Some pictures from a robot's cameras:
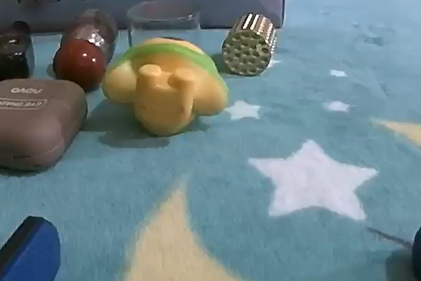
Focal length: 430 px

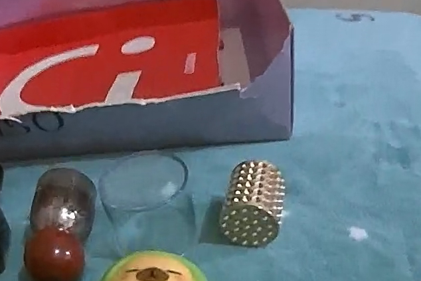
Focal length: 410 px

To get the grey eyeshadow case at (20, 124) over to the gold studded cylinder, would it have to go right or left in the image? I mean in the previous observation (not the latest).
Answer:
right
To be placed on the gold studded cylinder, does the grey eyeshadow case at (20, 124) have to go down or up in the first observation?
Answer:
up
